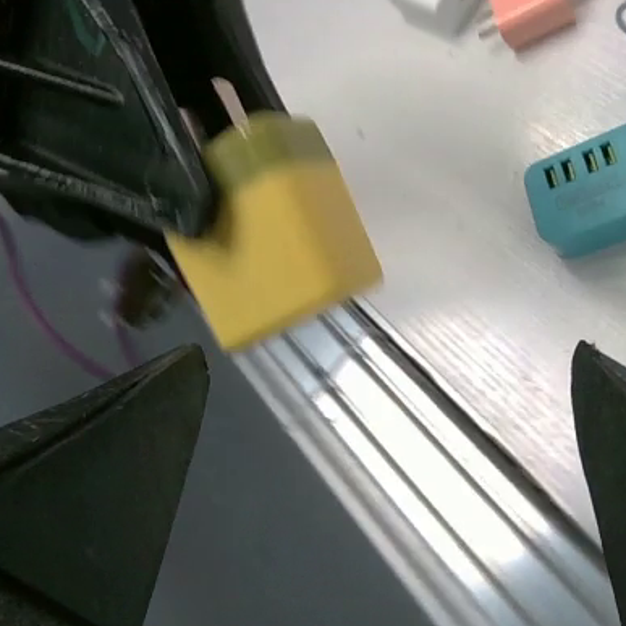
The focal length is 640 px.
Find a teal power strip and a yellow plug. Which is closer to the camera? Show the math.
Teal power strip: at (615, 186), depth ≈ 31.9 cm
Yellow plug: at (285, 254), depth ≈ 13.3 cm
Depths: 13.3 < 31.9
Answer: yellow plug
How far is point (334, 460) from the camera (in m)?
0.406
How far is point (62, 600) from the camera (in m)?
0.090
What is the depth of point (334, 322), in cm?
43.1
